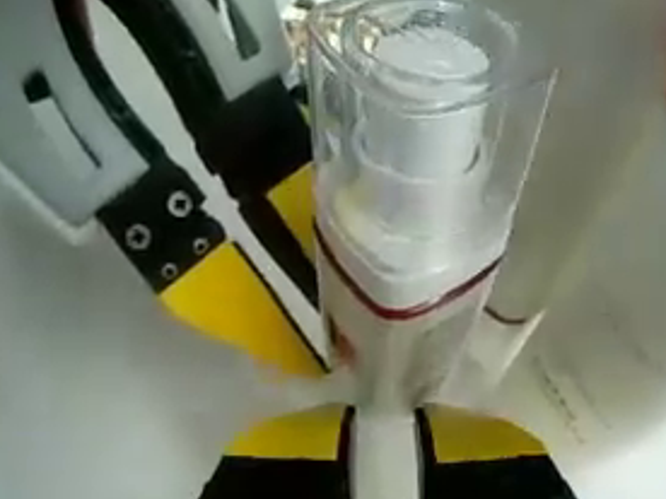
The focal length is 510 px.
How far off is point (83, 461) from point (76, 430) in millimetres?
11

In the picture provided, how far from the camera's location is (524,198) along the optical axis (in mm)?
103

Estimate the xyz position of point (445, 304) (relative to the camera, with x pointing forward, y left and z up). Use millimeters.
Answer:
(84, -19, -9)

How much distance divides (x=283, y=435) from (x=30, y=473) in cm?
10.9

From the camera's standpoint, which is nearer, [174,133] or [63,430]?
[63,430]

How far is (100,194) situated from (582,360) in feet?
0.34

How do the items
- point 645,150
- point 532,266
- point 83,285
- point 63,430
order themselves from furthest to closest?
point 83,285 → point 63,430 → point 532,266 → point 645,150

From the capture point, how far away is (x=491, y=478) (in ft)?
0.26

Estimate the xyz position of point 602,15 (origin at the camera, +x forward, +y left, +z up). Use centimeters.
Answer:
(6.6, -4.2, 3.6)

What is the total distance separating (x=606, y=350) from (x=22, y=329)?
190 millimetres

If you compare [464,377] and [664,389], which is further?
[464,377]

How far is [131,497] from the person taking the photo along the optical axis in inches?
5.37

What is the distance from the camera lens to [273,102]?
0.402 ft

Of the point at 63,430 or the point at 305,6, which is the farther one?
the point at 305,6

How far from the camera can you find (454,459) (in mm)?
86

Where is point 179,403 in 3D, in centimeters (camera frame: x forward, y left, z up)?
(15.6, 5.0, -5.0)

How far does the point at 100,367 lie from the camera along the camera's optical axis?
0.533ft

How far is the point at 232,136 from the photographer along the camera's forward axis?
0.12 m

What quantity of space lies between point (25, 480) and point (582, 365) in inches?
6.61

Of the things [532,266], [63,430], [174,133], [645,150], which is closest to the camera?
[645,150]

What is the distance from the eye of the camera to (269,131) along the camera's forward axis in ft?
0.40

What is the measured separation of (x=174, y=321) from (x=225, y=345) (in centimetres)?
2.1

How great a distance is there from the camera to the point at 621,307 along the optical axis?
0.240 feet
